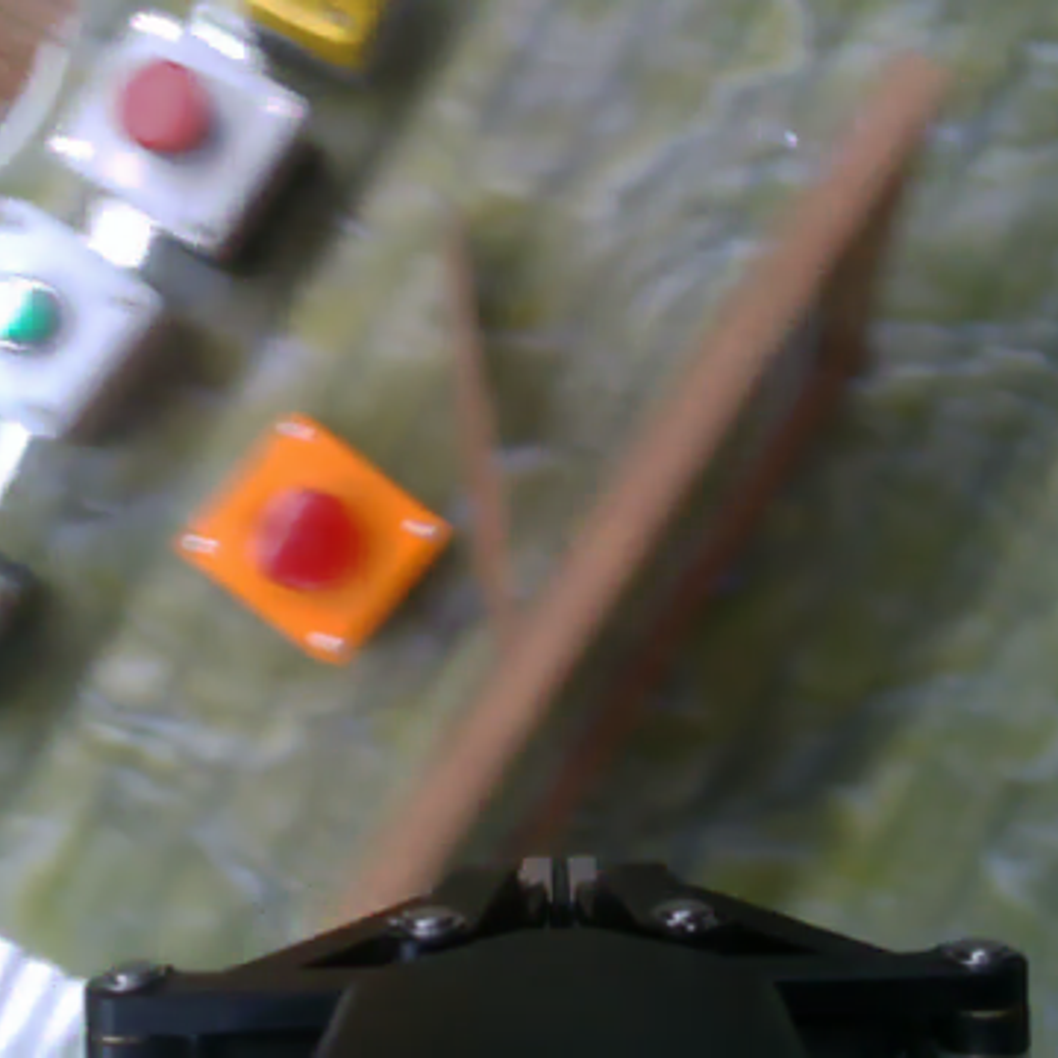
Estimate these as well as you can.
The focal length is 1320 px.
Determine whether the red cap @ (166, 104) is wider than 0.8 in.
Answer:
Yep
